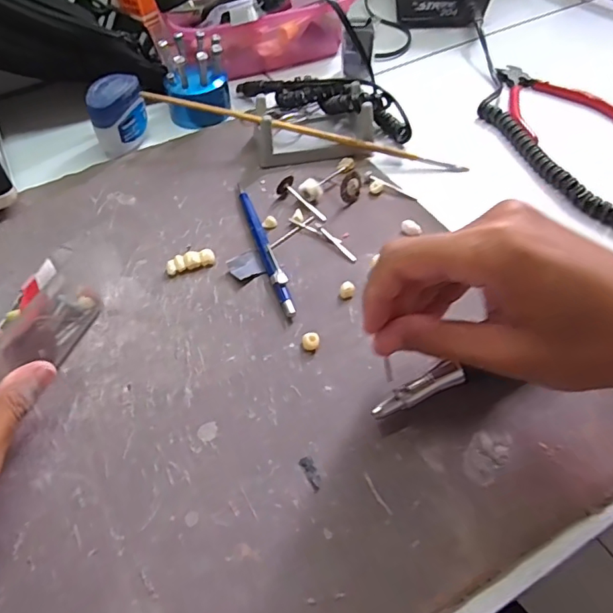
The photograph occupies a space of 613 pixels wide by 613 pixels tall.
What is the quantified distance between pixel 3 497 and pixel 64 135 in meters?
0.324

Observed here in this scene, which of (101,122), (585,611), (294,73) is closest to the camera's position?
(101,122)

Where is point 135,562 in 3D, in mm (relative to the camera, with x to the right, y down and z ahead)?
(-79, 117, 250)

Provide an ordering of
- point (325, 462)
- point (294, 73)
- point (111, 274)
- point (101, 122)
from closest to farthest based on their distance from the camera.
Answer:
1. point (325, 462)
2. point (111, 274)
3. point (101, 122)
4. point (294, 73)

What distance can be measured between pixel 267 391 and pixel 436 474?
0.318ft

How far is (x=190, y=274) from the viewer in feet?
1.174

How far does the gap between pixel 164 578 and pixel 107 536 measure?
1.35 inches

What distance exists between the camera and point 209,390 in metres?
0.304

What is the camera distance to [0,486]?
0.881 ft

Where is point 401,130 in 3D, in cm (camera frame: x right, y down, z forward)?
(7.8, -14.8, 43.3)

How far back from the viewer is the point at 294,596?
0.802 feet

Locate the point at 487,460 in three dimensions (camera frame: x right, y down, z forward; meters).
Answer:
(0.090, 0.076, 0.283)

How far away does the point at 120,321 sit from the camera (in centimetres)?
33.3

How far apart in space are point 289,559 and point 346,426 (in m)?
0.070

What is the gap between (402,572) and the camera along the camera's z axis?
25.1cm

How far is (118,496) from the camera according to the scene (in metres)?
0.268

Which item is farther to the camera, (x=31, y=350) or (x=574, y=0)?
(x=574, y=0)

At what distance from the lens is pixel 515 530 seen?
0.265 m

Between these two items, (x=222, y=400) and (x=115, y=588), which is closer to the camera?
(x=115, y=588)

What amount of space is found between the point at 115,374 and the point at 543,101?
17.77 inches

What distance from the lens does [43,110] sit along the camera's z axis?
55.9 centimetres

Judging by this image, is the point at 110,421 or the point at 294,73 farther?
the point at 294,73

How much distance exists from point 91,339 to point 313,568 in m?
0.183
